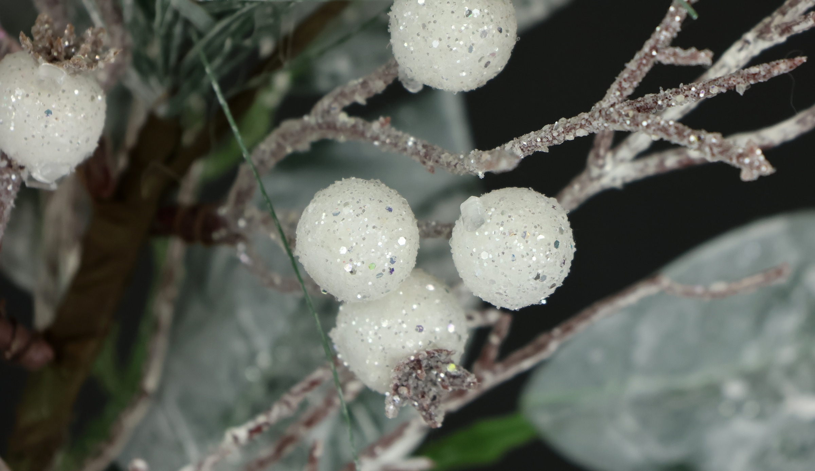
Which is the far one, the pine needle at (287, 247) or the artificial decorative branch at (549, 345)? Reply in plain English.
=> Of the two, the pine needle at (287, 247) and the artificial decorative branch at (549, 345), the farther is the artificial decorative branch.
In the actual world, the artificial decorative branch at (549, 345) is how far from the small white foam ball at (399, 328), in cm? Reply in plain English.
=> As the crow flies, the artificial decorative branch at (549, 345) to the small white foam ball at (399, 328) is 2.7 cm.
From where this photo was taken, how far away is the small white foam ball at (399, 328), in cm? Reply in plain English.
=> The depth of the small white foam ball at (399, 328) is 7.9 cm.
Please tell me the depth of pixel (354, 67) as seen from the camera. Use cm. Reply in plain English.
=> The camera depth at pixel (354, 67) is 11.8 cm.
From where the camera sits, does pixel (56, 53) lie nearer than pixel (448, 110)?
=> Yep
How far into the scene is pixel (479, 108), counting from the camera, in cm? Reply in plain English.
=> The z-distance from the camera to pixel (479, 108) is 12.4 cm.
